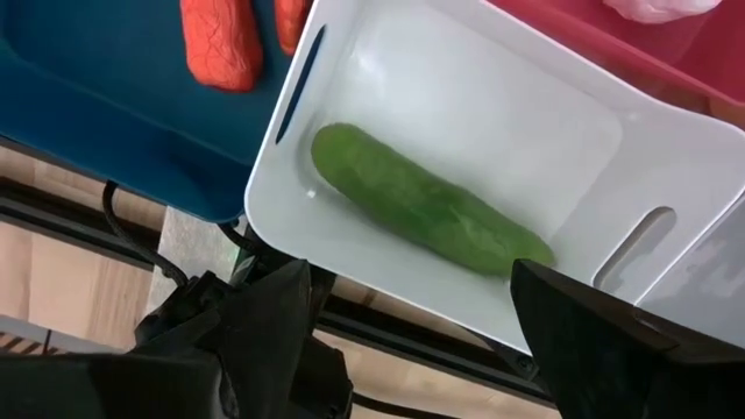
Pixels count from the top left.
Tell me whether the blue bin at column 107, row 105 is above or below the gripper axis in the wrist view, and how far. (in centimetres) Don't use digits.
four centimetres up
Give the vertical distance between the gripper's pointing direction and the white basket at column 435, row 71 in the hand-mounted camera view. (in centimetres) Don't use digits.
six centimetres up
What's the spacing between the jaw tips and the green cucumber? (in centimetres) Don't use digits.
eleven centimetres
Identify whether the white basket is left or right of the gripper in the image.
right
